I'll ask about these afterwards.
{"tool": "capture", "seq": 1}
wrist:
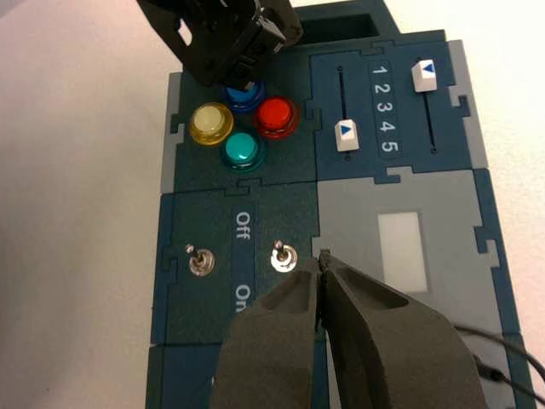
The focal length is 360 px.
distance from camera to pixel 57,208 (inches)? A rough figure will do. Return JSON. {"answer_in": 15}
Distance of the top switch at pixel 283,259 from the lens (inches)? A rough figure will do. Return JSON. {"answer_in": 9}
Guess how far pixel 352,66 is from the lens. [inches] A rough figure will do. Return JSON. {"answer_in": 10}
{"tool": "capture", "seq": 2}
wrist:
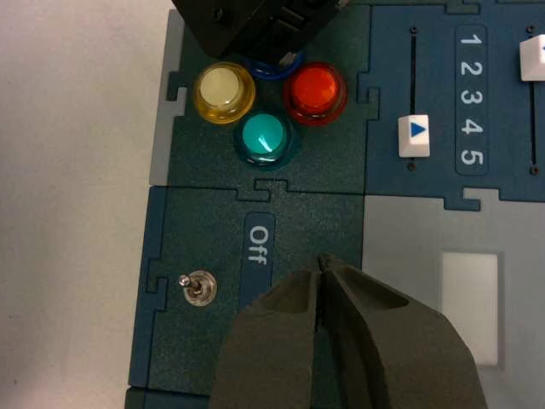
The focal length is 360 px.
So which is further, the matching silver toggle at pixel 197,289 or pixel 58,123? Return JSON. {"answer": "pixel 58,123"}
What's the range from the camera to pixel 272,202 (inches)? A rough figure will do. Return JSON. {"answer_in": 7}
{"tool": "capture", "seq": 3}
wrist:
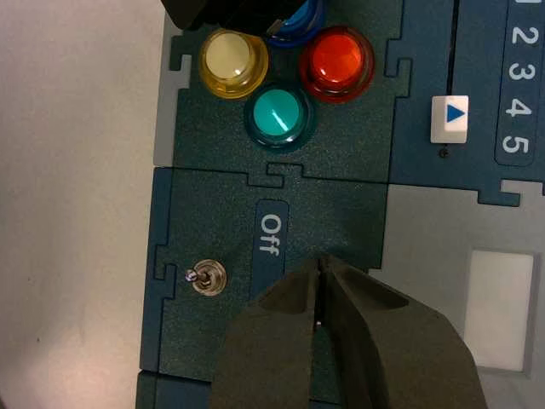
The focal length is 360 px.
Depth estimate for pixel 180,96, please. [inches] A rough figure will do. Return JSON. {"answer_in": 7}
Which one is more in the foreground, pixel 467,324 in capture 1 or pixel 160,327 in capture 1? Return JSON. {"answer": "pixel 467,324 in capture 1"}
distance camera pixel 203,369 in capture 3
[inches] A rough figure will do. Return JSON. {"answer_in": 7}
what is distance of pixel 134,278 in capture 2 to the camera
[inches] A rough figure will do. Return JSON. {"answer_in": 11}
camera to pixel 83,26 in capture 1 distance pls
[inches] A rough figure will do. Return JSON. {"answer_in": 17}
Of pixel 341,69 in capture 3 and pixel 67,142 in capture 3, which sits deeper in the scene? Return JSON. {"answer": "pixel 67,142 in capture 3"}
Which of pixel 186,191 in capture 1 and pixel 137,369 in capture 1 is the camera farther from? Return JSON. {"answer": "pixel 137,369 in capture 1"}
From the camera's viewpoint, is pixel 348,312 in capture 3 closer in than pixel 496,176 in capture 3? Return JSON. {"answer": true}
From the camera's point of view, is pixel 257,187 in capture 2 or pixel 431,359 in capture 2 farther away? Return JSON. {"answer": "pixel 257,187 in capture 2"}
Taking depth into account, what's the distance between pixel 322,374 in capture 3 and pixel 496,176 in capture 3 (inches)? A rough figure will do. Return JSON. {"answer_in": 4}
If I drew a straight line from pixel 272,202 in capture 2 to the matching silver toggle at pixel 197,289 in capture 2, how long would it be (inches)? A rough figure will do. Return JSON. {"answer_in": 2}
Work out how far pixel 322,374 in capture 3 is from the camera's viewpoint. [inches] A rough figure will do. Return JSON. {"answer_in": 6}
